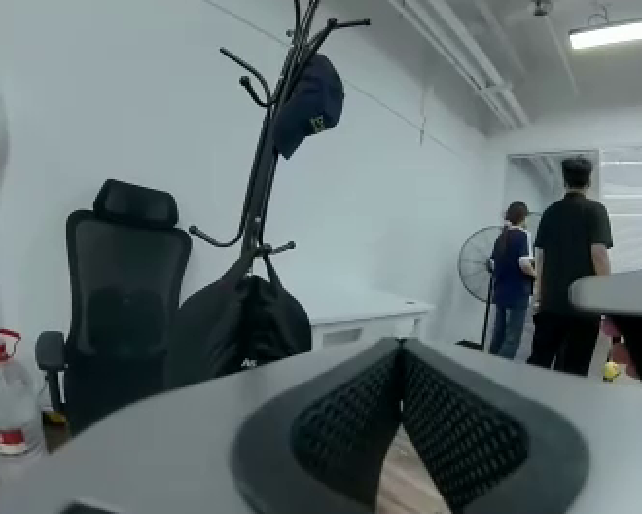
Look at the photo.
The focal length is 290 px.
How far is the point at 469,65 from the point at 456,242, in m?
The distance is about 1.74 metres.
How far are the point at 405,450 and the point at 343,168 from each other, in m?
Around 1.70 metres.
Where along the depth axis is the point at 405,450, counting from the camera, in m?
I'd estimate 1.39 metres.
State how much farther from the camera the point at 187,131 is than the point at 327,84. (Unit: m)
That's about 0.73 metres.
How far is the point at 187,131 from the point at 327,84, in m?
Around 1.01 metres.
